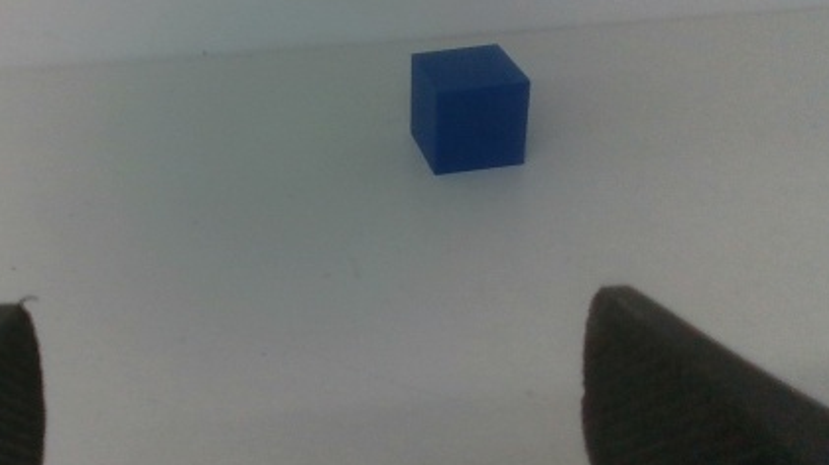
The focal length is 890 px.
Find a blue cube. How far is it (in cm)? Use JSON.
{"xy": [469, 83], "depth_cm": 45.4}
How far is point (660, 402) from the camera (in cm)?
9.8
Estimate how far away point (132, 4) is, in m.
0.61
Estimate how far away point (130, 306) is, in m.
0.39
